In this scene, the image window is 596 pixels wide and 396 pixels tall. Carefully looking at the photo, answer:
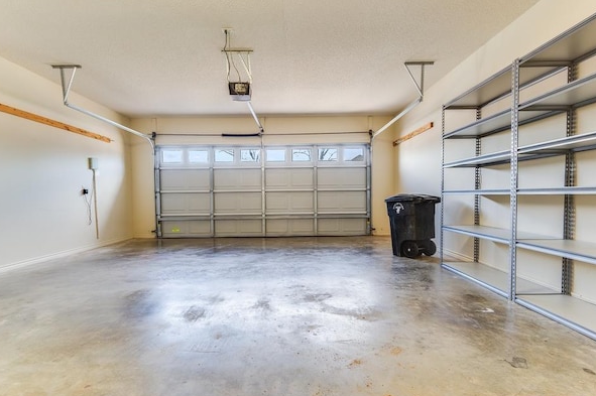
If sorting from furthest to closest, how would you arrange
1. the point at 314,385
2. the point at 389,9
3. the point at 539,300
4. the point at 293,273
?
the point at 293,273 > the point at 389,9 > the point at 539,300 > the point at 314,385

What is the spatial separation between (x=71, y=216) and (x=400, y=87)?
625 cm

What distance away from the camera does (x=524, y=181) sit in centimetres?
291

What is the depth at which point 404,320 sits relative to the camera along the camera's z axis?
208 cm

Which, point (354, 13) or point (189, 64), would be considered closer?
point (354, 13)

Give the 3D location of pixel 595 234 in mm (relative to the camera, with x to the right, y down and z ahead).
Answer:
(2411, 298, 2230)

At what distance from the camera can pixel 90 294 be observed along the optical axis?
2.69 meters

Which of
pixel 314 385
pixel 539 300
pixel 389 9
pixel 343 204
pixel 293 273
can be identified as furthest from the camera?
pixel 343 204

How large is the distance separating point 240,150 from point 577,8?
5.77 meters

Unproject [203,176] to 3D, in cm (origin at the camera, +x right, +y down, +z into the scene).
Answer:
(-234, -51, 665)

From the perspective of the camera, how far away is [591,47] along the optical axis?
221 centimetres

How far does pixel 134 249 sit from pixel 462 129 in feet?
18.5

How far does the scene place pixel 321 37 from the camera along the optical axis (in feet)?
10.7

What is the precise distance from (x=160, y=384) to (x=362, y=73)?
173 inches

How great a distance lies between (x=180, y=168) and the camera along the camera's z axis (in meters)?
6.66

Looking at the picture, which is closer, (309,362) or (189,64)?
(309,362)

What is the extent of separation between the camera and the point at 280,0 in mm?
2605

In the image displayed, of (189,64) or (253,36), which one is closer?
(253,36)

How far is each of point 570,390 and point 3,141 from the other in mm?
6056

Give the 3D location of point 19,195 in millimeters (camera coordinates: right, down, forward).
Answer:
(-3984, -24, 3809)

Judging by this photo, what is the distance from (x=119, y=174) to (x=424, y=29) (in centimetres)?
638

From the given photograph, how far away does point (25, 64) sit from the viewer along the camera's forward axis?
12.4ft

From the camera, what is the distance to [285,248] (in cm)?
518
